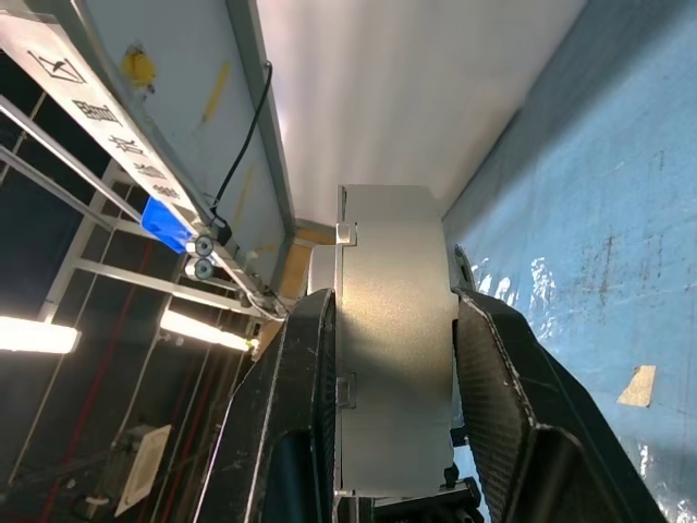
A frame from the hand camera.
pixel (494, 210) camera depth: 71.5 cm
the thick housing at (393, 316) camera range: 9.1 cm
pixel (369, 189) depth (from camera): 11.8 cm
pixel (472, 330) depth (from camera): 8.3 cm
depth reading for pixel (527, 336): 7.3 cm
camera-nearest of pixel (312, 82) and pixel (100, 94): pixel (100, 94)
